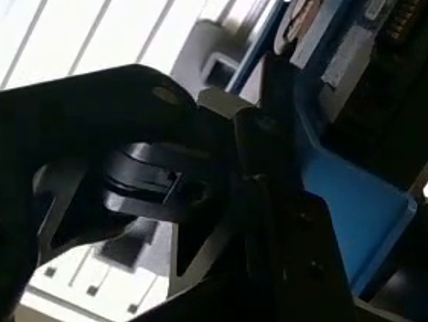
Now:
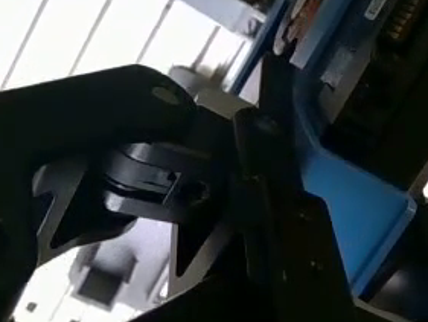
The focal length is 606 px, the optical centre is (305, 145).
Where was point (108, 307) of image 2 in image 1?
[131, 269]
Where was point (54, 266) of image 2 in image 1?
hidden
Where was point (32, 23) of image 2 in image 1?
out of view
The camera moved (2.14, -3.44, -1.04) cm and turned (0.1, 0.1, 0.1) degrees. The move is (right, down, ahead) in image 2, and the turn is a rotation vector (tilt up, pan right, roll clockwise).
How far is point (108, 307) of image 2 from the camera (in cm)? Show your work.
Same point in image 1: (131, 269)
Lens distortion: small
Corrected for the turn = (131, 269) rotated by (-0.1, -0.1, -0.1) degrees = (130, 270)
Disparity in y = 270 - 307 = -37 px
Pixels from centre = 270 - 145 = 125 px
Depth = (focal length · move down - pixels from centre · move ahead) / disparity = (606 · (-3.44) - 125 · (-1.04)) / (-37) = (-2084.64 - (-130)) / (-37) = -1954.64 / (-37) = 52.8 cm
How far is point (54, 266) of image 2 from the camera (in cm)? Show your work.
Same point in image 1: hidden, so can't triangulate
Depth by eye ≈ 54.2 cm
